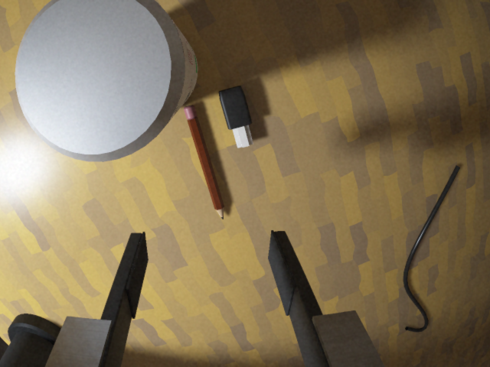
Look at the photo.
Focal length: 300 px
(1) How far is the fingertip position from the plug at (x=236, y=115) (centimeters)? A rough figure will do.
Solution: 10 cm
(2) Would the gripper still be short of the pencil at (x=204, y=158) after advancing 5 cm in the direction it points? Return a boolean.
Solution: True
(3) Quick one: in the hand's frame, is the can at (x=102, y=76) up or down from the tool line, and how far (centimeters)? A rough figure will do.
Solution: 8 cm up
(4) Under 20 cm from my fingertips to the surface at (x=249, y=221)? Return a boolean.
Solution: True
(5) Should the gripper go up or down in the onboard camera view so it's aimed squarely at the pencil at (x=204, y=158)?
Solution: Up
